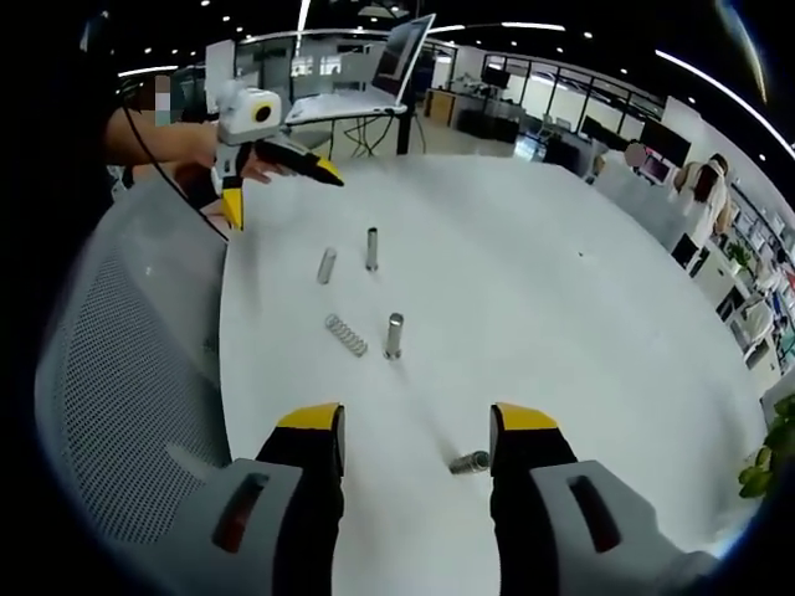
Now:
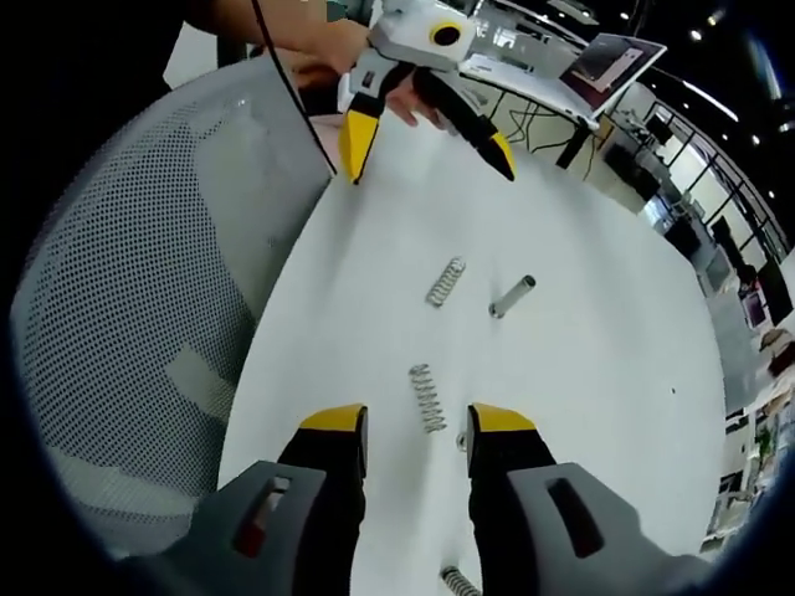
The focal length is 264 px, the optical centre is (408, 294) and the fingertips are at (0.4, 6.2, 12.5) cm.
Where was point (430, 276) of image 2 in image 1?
[315, 269]
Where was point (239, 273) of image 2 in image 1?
[191, 347]
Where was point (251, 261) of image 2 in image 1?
[196, 334]
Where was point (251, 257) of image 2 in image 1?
[195, 331]
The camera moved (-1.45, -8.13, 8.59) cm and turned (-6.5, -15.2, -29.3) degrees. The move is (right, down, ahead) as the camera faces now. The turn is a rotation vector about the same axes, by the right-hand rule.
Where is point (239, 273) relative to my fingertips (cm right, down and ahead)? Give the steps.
Match in image 1: (191, 347)
Lens distortion: too large to triangulate
Depth by eye ~ 19.0 cm
Right of the camera ~ -14.4 cm
Down from the camera ~ -1.8 cm
From the fingertips = (right, down, depth) - fingertips = (-14.4, -1.8, 19.0) - (0.4, 6.2, 12.5) = (-14.8, -8.0, 6.5) cm
Between the fingers? no
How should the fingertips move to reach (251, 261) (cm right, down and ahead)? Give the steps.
Match in image 1: (196, 334)
Lens distortion: too large to triangulate
Depth by eye ~ 20.1 cm
Right of the camera ~ -13.8 cm
Down from the camera ~ -2.9 cm
From the fingertips = (right, down, depth) - fingertips = (-13.8, -2.9, 20.1) - (0.4, 6.2, 12.5) = (-14.2, -9.1, 7.6) cm
Between the fingers? no
